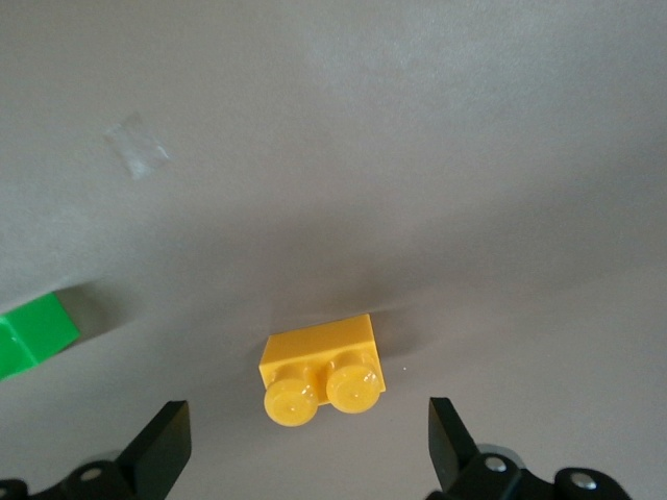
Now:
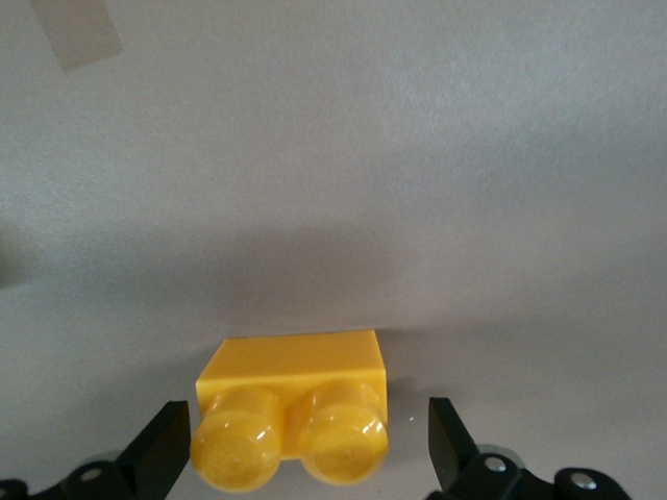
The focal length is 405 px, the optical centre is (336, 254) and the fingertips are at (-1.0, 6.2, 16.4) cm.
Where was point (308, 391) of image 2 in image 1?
[328, 360]
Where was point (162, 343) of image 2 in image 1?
[229, 344]
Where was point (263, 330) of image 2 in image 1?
[294, 325]
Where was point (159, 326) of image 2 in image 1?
[225, 334]
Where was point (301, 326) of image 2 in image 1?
[319, 319]
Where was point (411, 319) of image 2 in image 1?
[395, 300]
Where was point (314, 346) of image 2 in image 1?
[329, 331]
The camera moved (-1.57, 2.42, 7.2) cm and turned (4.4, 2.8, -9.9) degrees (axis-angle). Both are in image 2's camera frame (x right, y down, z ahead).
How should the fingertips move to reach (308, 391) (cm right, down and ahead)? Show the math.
In image 1: (328, 360)
Lens distortion: small
Without the rotation = (328, 360) rotated by (-4.4, -2.8, 9.9) degrees = (286, 389)
Parallax in x = 286 - 308 = -22 px
Pixels from centre = 286 - 336 = -50 px
Depth = (focal length * move right - pixels from centre * move ahead) / parallax = (405 * (-1.57) - (-50) * 7.2) / (-22) = (-635.85 - (-360)) / (-22) = -275.85 / (-22) = 12.5 cm
Right of the camera = (x - centre x) * depth / focal length = (308 - 336) * 12.5 / 405 = -0.9 cm
Down from the camera = (y - centre y) * depth / focal length = (391 - 254) * 12.5 / 405 = 4.2 cm
Offset = (right, down, depth) - fingertips = (-0.9, 4.2, 12.5) - (-1.0, 6.2, 16.4) = (0.1, -2.0, -3.9) cm
Between the fingers? no
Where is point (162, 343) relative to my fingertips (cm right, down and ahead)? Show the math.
In image 1: (229, 344)
Lens distortion: small
Without the rotation = (229, 344) rotated by (-4.4, -2.8, 9.9) degrees = (188, 356)
Parallax in x = 188 - 162 = 26 px
Pixels from centre = 188 - 336 = -148 px
Depth = (focal length * move right - pixels from centre * move ahead) / parallax = (405 * (-1.57) - (-148) * 7.2) / 26 = (-635.85 - (-1065.6)) / 26 = 429.75 / 26 = 16.5 cm
Right of the camera = (x - centre x) * depth / focal length = (162 - 336) * 16.5 / 405 = -7.1 cm
Down from the camera = (y - centre y) * depth / focal length = (343 - 254) * 16.5 / 405 = 3.6 cm
Offset = (right, down, depth) - fingertips = (-7.1, 3.6, 16.5) - (-1.0, 6.2, 16.4) = (-6.1, -2.6, 0.1) cm
Between the fingers? no
